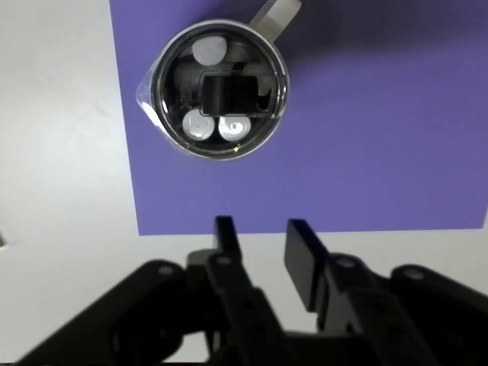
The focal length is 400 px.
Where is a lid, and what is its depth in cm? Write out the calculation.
Pixel: (227, 95)
Edge pixels: (180, 148), (257, 31)
Span in pixels = sqrt((257 - 180)**2 + (148 - 31)**2) = 140 px
Physical span ~ 8.3 cm
Depth = focal length * physical span / span in pixels = 400 * 8.3 / 140 = 23.7 cm
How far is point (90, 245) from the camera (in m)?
0.414
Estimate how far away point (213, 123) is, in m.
0.262
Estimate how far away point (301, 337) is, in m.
0.095
